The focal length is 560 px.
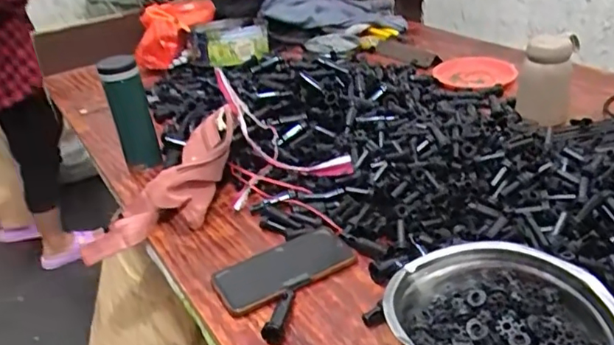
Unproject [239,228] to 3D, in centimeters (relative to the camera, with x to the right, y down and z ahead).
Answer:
(-9.5, 7.8, 77.5)

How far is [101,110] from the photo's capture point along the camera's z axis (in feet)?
4.005

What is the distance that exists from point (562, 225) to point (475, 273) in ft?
0.386

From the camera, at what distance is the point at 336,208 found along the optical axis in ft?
2.467

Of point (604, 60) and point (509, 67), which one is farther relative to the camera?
point (604, 60)

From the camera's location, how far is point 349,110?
920 millimetres

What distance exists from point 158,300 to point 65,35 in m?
0.797

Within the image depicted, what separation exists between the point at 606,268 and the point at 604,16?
1.944 metres

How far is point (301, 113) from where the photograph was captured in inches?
37.46

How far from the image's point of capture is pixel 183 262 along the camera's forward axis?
0.708 m

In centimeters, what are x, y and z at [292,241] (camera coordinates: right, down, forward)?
(-1.9, 8.8, 71.4)

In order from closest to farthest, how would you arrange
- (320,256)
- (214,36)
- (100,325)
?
(320,256) < (100,325) < (214,36)

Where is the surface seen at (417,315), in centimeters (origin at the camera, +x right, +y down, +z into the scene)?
(11.1, 14.3, 56.0)

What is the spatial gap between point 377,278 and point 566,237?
0.210 meters

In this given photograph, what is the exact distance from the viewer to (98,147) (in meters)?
1.088

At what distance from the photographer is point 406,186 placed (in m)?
0.719

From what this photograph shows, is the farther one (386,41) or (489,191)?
(386,41)

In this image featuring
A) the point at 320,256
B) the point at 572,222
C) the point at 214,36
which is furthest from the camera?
the point at 214,36

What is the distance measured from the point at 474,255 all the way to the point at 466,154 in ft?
0.637

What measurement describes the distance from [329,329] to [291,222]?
7.44 inches

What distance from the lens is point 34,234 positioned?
85.93 inches

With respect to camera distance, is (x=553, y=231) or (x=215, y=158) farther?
(x=215, y=158)

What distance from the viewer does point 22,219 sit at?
2246mm
